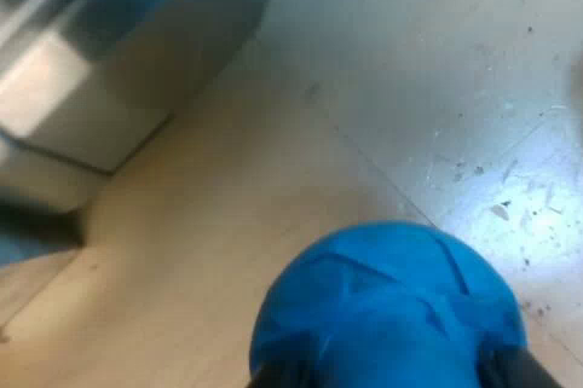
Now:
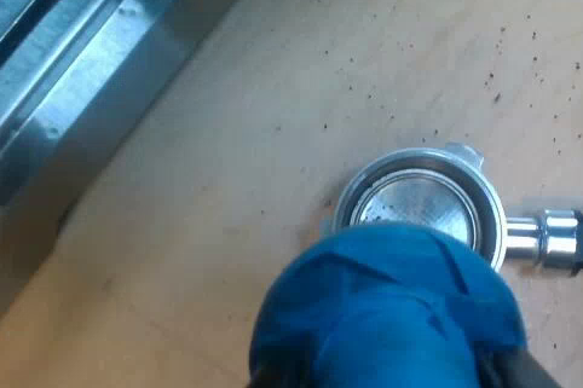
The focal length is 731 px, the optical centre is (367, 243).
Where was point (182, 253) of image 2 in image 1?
[409, 69]
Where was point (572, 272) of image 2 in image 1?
out of view
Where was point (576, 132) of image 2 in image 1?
out of view
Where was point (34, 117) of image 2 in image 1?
out of view
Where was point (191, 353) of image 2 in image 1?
[398, 207]
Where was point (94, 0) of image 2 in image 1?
out of view
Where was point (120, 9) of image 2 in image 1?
out of view
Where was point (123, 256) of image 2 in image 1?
[332, 60]
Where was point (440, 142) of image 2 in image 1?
out of view
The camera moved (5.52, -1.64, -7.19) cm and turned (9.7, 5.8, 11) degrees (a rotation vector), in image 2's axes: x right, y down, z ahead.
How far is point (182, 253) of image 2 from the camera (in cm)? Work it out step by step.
In image 1: (409, 69)
Lens distortion: small
With the camera's turn undone = (409, 69) rotated by (-9.7, -5.8, -11) degrees = (314, 197)
Disparity in x = 314 - 182 = 132 px
Pixels from centre = 314 - 367 = -53 px
Depth = (focal length · move right - pixels from centre · move ahead) / disparity = (731 · 5.52 - (-53) · (-7.19)) / 132 = (4035.12 - 381.07) / 132 = 3654.05 / 132 = 27.7 cm
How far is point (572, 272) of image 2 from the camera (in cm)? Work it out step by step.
In image 1: out of view, so can't triangulate
Depth ≈ 28.1 cm
